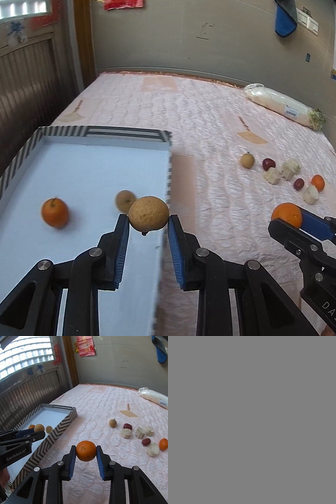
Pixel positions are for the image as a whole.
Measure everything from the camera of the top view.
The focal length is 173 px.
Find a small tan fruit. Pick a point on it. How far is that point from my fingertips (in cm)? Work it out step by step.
Where the fingertips would meet: pixel (147, 224), depth ≈ 13.1 cm
Small tan fruit: pixel (123, 199), depth ≈ 17.7 cm
Ahead = object depth - fingertip depth = 17.7 - 13.1 = 4.6 cm
Right of the fingertips ≈ -2.4 cm
Down from the fingertips ≈ -1.5 cm
Distance = √(ahead² + right² + down²) = √(4.6² + (-2.4)² + (-1.5)²) = 5.4 cm
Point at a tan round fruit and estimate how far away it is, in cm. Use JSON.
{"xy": [148, 214], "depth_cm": 11.0}
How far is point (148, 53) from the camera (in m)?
0.583
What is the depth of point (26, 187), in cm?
20.7
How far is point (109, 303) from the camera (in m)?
0.128
